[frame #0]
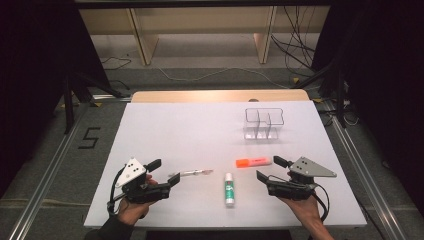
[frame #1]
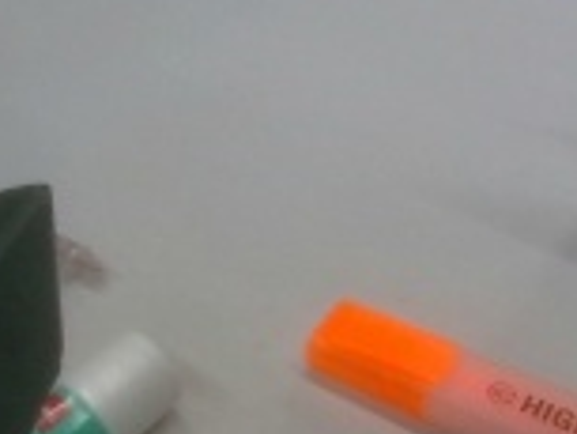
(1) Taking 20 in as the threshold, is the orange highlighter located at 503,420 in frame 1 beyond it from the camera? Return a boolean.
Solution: false
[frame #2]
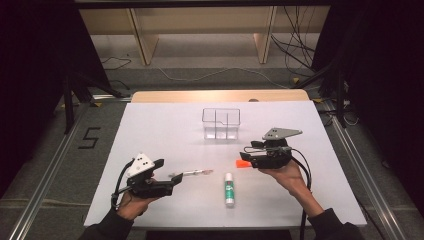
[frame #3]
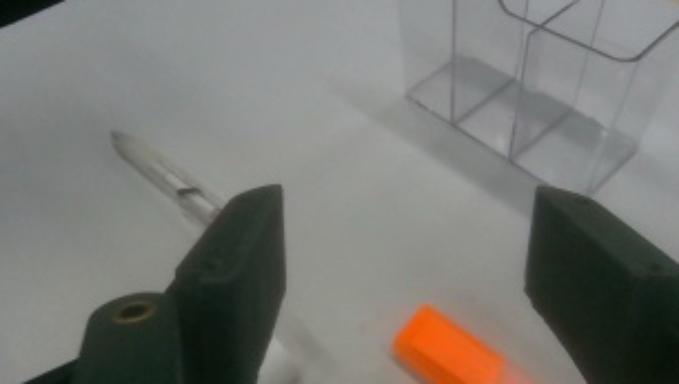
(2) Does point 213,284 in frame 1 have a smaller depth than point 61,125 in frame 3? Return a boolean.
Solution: true
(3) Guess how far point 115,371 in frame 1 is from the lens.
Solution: 8.7 in
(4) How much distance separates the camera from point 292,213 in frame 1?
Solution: 12.2 in
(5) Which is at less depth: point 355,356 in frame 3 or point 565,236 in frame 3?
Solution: point 565,236 in frame 3
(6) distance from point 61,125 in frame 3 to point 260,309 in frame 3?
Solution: 12.5 in
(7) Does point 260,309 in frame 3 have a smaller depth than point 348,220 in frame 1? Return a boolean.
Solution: true
